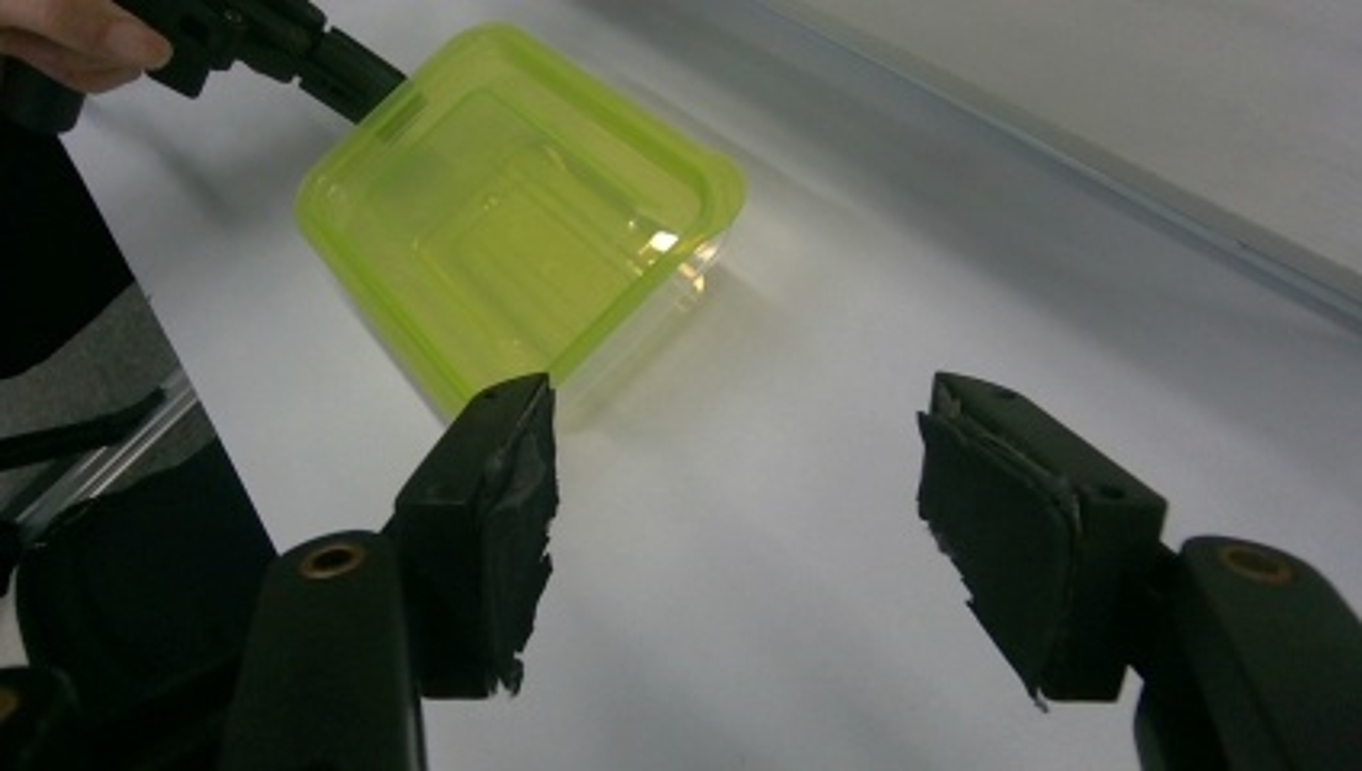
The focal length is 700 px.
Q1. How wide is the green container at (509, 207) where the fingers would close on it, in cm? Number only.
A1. 11.3

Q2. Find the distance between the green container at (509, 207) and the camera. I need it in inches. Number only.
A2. 11.2

